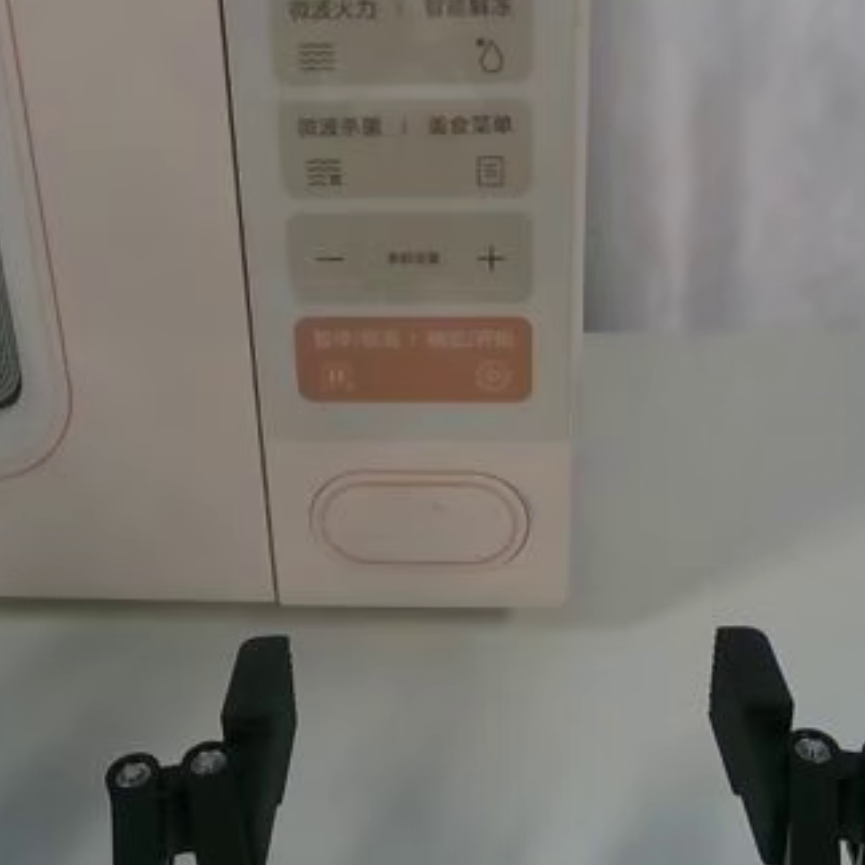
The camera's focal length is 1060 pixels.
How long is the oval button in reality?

5.7 cm end to end.

